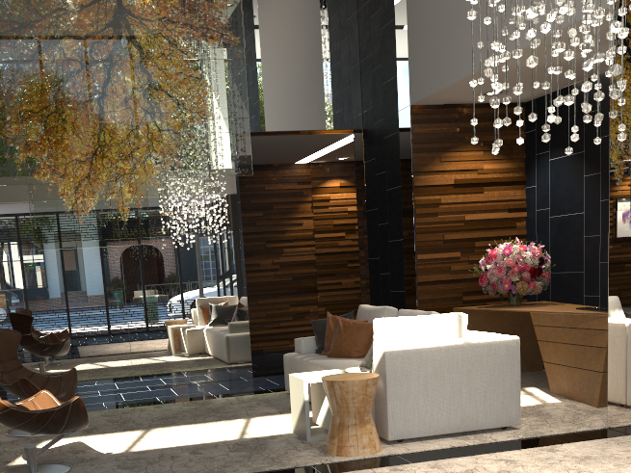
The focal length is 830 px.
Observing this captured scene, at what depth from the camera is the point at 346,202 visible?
13.3 metres

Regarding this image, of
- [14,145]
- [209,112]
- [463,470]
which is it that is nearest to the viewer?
[463,470]

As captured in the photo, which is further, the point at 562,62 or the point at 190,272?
the point at 190,272

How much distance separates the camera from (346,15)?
406 inches

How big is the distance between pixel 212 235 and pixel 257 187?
3.28m

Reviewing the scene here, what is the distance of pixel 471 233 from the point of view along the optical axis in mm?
9125

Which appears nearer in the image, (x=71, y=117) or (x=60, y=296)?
(x=71, y=117)

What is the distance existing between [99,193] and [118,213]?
26 centimetres

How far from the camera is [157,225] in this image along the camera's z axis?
8.61 meters

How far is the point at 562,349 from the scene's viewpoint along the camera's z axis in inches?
283

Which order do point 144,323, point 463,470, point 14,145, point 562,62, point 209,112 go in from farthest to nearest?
point 144,323 > point 209,112 > point 14,145 > point 562,62 > point 463,470

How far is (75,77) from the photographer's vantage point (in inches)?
333

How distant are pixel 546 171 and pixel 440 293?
5.24ft

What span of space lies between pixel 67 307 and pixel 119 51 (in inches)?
107

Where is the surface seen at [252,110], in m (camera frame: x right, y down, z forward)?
(-0.72, -1.38, 9.92)

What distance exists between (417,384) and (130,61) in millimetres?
4705

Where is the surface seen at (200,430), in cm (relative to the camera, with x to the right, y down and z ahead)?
(-93, 155, 658)

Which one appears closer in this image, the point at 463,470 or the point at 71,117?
the point at 463,470

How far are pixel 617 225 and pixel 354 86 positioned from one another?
502 centimetres

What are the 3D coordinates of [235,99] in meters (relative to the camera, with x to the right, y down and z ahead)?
(-0.82, -1.35, 8.92)

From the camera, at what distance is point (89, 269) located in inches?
365

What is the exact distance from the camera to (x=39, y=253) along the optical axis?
29.9 ft

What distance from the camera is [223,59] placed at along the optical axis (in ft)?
29.2
